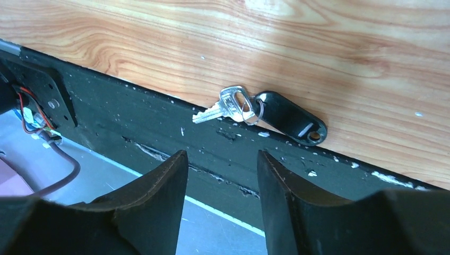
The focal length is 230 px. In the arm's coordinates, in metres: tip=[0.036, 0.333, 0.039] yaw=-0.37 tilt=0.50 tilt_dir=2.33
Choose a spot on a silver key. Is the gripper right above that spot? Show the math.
Silver key: pixel (227, 108)
Spot straight below the gripper: (230, 130)
Error right in the image ≈ -0.002 m
Error up in the image ≈ 0.019 m
Image right, in the arm's axes = (cos(yaw), sin(yaw)) = (cos(-0.37), sin(-0.37)) = (0.932, -0.362)
Image up, in the arm's axes = (-sin(yaw), cos(yaw)) = (0.362, 0.932)
Move = error right × image right + error up × image up = -0.002 × (0.932, -0.362) + 0.019 × (0.362, 0.932) = (0.005, 0.018) m
Goal = tip + move = (0.036, 0.333) + (0.005, 0.018) = (0.041, 0.351) m
Length of the move = √(0.005² + 0.018²) = 0.019 m
Lined up (within 0.02 m)? 0.019 < 0.02, so yes
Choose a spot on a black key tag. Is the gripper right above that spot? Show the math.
Black key tag: pixel (285, 115)
Spot straight below the gripper: (230, 130)
Error right in the image ≈ 0.036 m
Error up in the image ≈ 0.025 m
Image right, in the arm's axes = (cos(yaw), sin(yaw)) = (cos(-0.37), sin(-0.37)) = (0.932, -0.362)
Image up, in the arm's axes = (-sin(yaw), cos(yaw)) = (0.362, 0.932)
Move = error right × image right + error up × image up = 0.036 × (0.932, -0.362) + 0.025 × (0.362, 0.932) = (0.043, 0.010) m
Goal = tip + move = (0.036, 0.333) + (0.043, 0.010) = (0.079, 0.343) m
Length of the move = √(0.043² + 0.010²) = 0.044 m
Lined up (within 0.02 m)? 0.044 ≥ 0.02, so no
